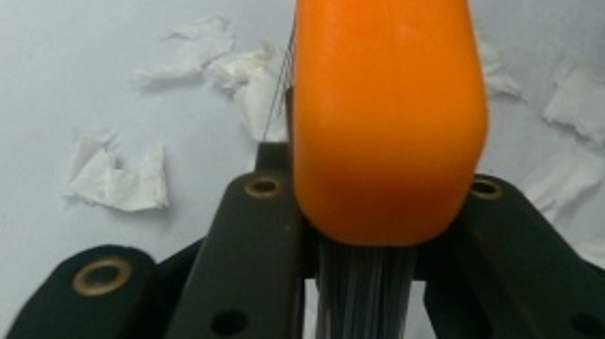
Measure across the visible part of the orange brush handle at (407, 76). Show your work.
Physical size ~ 2.5 cm
Edge pixels: (297, 76), (479, 76)
Size in pixels = 479 - 297 = 182 px
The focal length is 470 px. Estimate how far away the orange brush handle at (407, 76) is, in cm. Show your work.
Distance = focal length * physical size / size in pixels = 470 * 2.5 / 182 = 6.5 cm
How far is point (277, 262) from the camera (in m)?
0.066
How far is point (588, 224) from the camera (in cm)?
20.0
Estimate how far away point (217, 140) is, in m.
0.241
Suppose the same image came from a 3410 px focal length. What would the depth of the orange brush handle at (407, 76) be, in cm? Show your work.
Distance = focal length * physical size / size in pixels = 3410 * 2.5 / 182 = 46.8 cm
